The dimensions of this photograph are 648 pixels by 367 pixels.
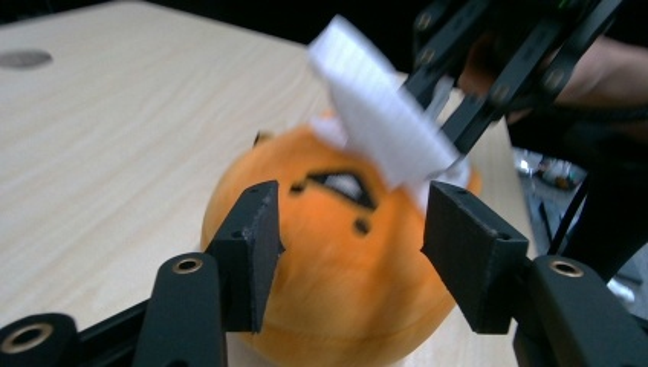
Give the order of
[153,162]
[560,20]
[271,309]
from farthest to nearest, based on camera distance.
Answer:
1. [153,162]
2. [560,20]
3. [271,309]

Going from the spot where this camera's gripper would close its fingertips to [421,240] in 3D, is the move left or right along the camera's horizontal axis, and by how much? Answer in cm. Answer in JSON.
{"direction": "right", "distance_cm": 2.7}

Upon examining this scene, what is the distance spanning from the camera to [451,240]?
0.081 m

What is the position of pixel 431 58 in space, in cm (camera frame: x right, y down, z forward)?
(5.1, -5.9, 15.6)

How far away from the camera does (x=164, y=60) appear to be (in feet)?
1.277

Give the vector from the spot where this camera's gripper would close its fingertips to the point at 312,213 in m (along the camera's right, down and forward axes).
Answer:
(-0.013, 0.003, 0.001)

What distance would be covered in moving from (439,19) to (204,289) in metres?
0.165

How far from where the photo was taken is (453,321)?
196mm

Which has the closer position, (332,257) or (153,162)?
(332,257)

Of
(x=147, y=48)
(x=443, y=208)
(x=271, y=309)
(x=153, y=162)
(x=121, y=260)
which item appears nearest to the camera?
(x=443, y=208)

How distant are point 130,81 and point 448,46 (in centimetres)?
32.2

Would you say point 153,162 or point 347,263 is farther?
point 153,162

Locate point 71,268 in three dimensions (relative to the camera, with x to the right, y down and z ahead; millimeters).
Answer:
(-140, 47, 183)

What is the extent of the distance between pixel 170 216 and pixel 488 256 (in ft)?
0.674

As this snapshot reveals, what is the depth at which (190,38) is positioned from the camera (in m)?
0.451

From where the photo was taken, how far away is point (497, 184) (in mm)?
314

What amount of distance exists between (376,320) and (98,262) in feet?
0.536

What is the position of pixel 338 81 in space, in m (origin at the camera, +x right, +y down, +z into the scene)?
(0.006, -0.041, 0.132)

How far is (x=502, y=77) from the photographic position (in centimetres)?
14.3

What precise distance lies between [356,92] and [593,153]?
0.329m

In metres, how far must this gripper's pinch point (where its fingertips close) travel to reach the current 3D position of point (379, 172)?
0.035

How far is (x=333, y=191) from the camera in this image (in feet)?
0.443

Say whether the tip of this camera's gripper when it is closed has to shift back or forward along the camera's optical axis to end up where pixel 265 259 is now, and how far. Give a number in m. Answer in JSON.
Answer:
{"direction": "back", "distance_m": 0.026}

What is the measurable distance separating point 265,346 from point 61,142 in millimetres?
249

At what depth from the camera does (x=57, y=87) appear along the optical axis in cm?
31.2

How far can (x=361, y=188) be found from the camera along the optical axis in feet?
0.451
